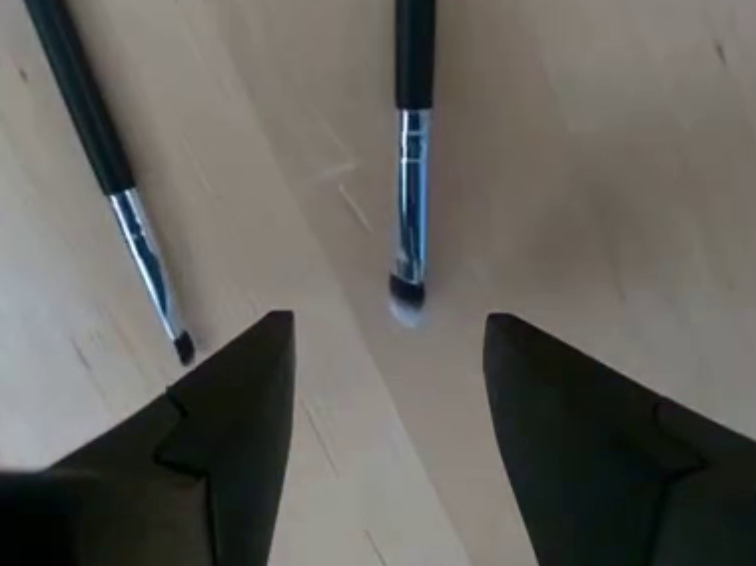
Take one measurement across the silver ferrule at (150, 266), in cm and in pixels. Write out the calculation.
Real size ≈ 3.1 cm
Opposite edges: (122, 191), (177, 338)
Size in pixels = sqrt((177 - 122)^2 + (338 - 191)^2) = 157 px
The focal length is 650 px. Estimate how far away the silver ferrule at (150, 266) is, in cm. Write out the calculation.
Depth = focal length * real size / size in pixels = 650 * 3.1 / 157 = 12.8 cm
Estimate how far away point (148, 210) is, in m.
0.12
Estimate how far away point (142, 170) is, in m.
0.12
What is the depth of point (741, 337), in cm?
11.3
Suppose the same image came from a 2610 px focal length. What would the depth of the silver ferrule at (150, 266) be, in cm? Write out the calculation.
Depth = focal length * real size / size in pixels = 2610 * 3.1 / 157 = 51.5 cm
